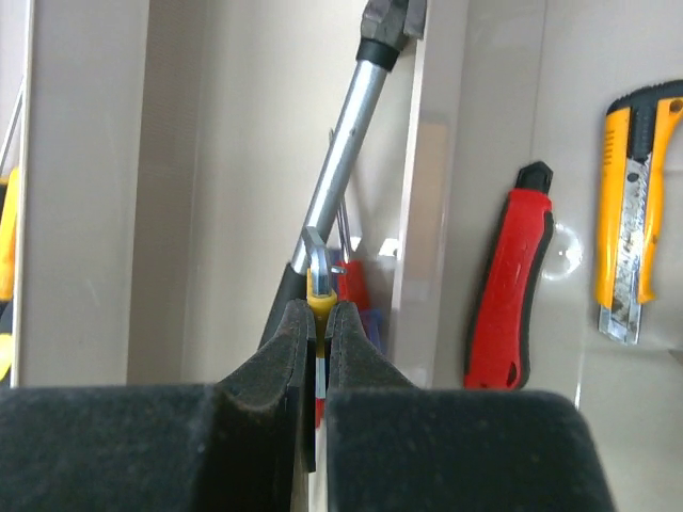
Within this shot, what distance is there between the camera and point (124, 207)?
180mm

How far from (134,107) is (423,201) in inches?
5.13

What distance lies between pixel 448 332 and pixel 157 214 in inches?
7.96

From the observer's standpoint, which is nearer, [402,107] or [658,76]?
[402,107]

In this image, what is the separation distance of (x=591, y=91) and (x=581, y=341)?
15.3 cm

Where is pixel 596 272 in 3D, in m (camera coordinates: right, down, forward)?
(0.149, 0.008, 0.246)

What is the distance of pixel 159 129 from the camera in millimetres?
201

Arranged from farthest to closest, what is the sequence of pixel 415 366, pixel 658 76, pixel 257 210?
1. pixel 658 76
2. pixel 257 210
3. pixel 415 366

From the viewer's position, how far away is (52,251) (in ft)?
0.516

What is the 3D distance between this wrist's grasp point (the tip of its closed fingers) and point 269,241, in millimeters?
77

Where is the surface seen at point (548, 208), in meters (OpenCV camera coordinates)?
(0.125, -0.031, 0.256)

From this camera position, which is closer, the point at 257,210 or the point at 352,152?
the point at 352,152

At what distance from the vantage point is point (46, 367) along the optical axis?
0.160 m

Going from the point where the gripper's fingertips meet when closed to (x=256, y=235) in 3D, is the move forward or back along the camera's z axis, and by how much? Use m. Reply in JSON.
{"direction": "forward", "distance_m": 0.066}

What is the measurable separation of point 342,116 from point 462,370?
0.667 ft

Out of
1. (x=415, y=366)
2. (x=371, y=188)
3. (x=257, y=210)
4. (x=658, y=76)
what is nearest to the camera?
(x=415, y=366)

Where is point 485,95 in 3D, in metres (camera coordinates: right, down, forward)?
(0.096, -0.112, 0.285)

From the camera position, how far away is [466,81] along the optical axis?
29.3 centimetres

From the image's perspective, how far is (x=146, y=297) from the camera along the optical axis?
20.1cm

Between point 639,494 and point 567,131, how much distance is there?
22.0 centimetres

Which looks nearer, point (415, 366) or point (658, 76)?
point (415, 366)

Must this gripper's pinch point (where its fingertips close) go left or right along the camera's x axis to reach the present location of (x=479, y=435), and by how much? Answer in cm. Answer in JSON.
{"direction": "right", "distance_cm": 1.6}

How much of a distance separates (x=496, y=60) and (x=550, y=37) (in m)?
0.034

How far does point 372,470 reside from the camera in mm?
30

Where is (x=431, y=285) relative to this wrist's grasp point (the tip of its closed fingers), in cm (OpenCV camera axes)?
(4.1, -0.9, 1.7)

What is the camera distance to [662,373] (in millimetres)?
237

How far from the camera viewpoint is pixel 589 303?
254 mm
